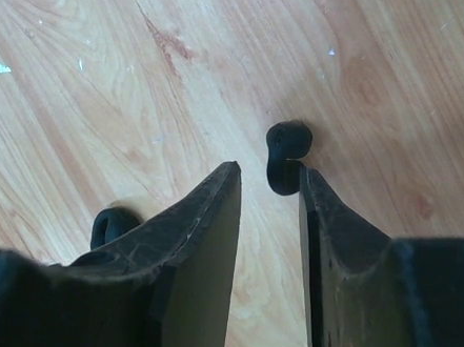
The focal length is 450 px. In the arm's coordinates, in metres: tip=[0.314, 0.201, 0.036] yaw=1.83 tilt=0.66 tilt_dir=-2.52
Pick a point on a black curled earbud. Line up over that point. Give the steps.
Black curled earbud: pixel (288, 137)
Where the gripper would land: (281, 160)
Gap right in the image: about 0.002 m
Gap up in the image: about 0.009 m
Image right, in the arm's axes = (cos(yaw), sin(yaw)) = (cos(1.83), sin(1.83)) = (-0.256, 0.967)
Image up, in the arm's axes = (-sin(yaw), cos(yaw)) = (-0.967, -0.256)
Move = gap right * image right + gap up * image up = 0.002 * (-0.256, 0.967) + 0.009 * (-0.967, -0.256) = (-0.009, 0.000) m
Goal = tip + move = (0.314, 0.201) + (-0.009, 0.000) = (0.305, 0.201) m
Distance to move = sqrt((-0.009)^2 + 0.000^2) = 0.009 m
Lined up before moving (within 0.02 m)? 0.009 < 0.02, so yes
